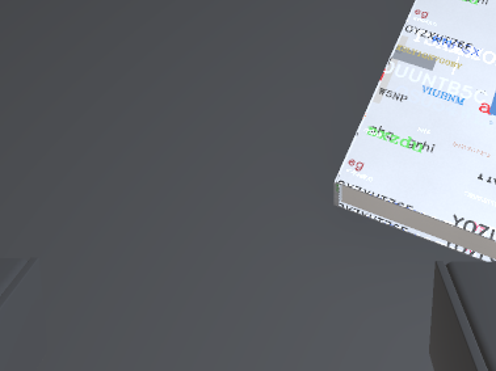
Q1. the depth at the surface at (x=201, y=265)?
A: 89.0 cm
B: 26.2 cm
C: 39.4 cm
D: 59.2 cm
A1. B

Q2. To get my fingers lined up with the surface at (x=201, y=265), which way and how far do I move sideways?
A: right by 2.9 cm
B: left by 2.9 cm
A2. B

